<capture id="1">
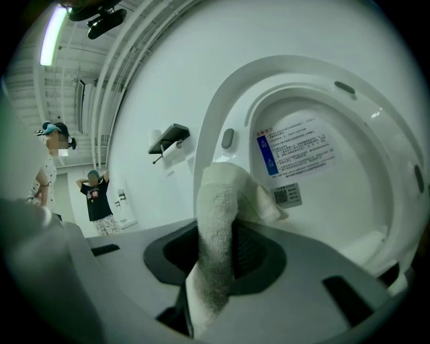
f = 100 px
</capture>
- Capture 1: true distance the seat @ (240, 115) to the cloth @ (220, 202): 15.1 centimetres
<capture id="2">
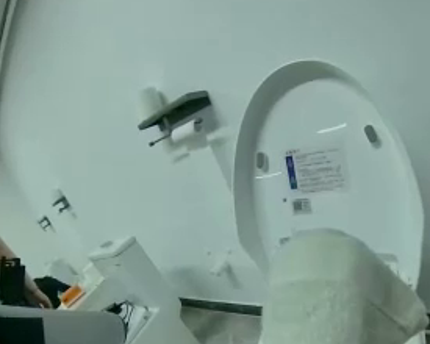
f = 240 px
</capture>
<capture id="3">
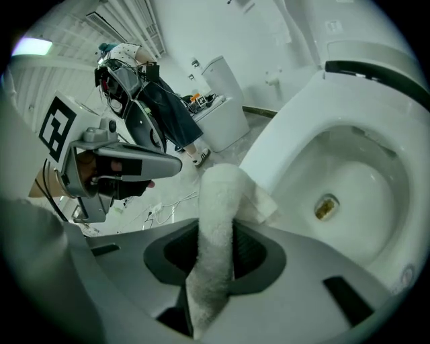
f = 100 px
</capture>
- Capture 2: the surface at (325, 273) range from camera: 7.9 centimetres
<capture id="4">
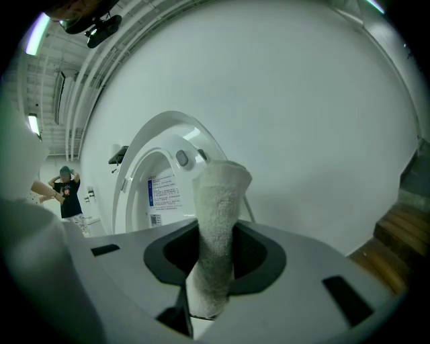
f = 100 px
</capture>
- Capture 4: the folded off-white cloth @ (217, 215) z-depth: 8.0 centimetres
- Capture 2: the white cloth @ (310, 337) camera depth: 6.4 centimetres
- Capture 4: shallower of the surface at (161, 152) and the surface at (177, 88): the surface at (161, 152)
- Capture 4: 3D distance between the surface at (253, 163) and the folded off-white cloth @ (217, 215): 30.3 centimetres
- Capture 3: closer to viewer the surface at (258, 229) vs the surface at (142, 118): the surface at (258, 229)
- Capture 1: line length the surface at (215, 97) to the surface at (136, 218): 183.4 centimetres
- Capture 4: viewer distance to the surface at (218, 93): 36.3 centimetres
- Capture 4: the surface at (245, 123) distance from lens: 34.4 centimetres
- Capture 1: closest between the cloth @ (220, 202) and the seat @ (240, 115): the cloth
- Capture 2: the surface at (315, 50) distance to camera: 58.0 centimetres
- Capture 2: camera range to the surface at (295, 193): 54.1 centimetres
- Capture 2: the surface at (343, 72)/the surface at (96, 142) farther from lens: the surface at (96, 142)
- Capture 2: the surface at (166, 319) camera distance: 101.9 centimetres
